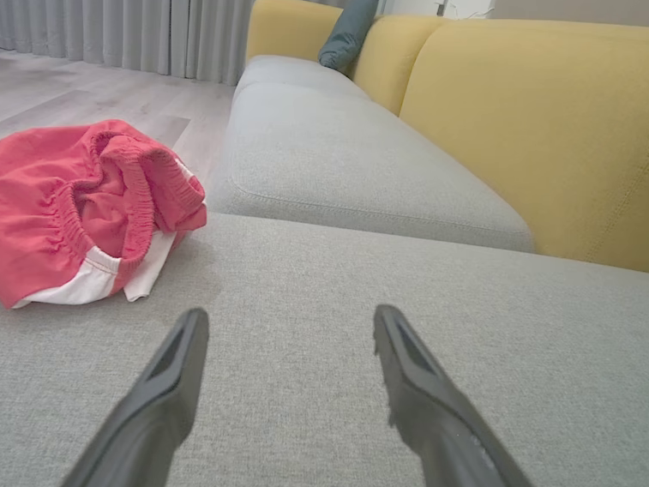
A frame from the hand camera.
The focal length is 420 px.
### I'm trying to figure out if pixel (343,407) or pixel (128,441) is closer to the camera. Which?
Pixel (128,441).

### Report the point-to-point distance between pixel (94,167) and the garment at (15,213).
6.9 cm.

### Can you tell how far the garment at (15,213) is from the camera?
26.2 cm.

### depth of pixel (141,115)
219.7 cm.

